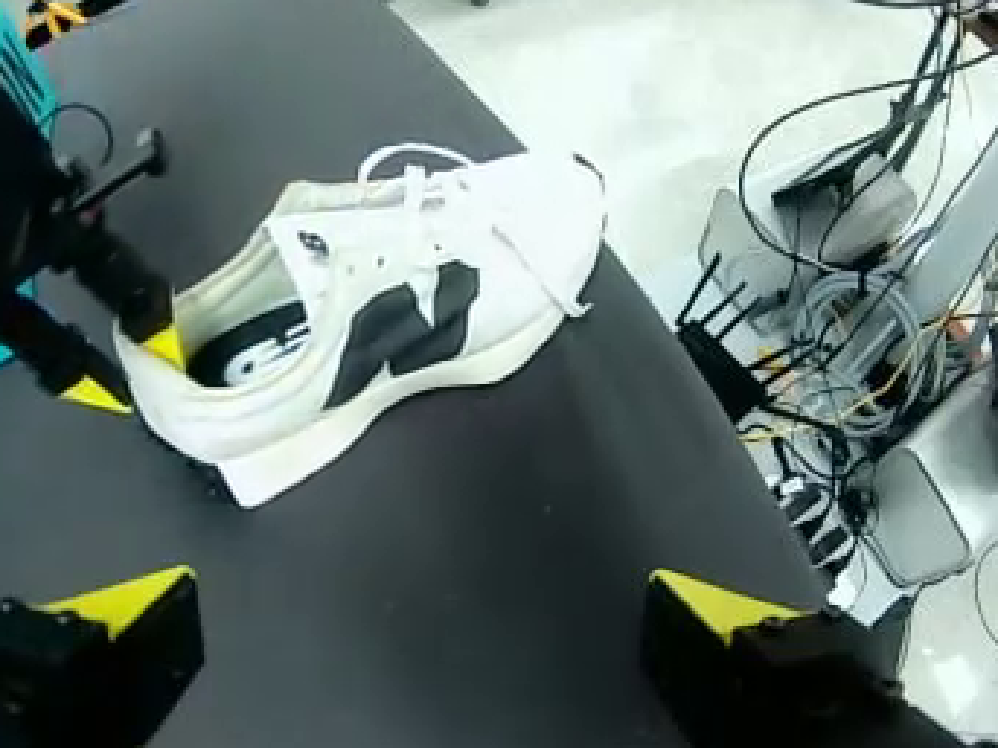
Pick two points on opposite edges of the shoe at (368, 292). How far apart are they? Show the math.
Real size ≈ 12.1 cm
Endpoints: (312, 184), (419, 390)
Size in the image = √((419 - 312)² + (390 - 184)²) = 232 px
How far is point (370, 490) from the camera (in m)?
0.32
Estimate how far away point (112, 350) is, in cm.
39.3
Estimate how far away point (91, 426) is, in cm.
36.5
